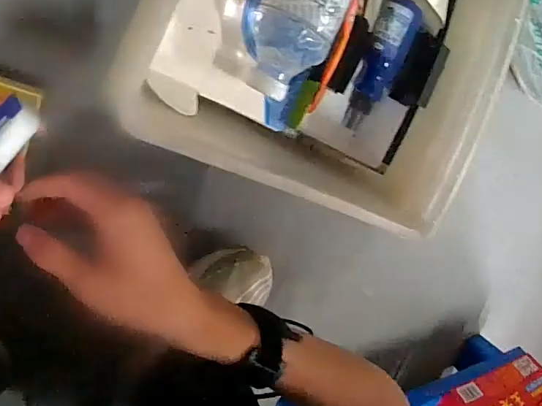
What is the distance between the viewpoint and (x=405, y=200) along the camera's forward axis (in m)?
0.408

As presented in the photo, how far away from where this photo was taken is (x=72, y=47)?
0.380 metres

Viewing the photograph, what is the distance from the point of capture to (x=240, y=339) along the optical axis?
0.287m

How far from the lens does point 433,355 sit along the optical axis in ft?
2.894

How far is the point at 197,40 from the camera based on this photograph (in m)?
0.324

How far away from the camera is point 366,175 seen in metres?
0.412

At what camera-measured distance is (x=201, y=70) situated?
33.3cm

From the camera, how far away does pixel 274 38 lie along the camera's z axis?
0.312 m

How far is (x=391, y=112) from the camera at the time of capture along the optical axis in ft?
1.607
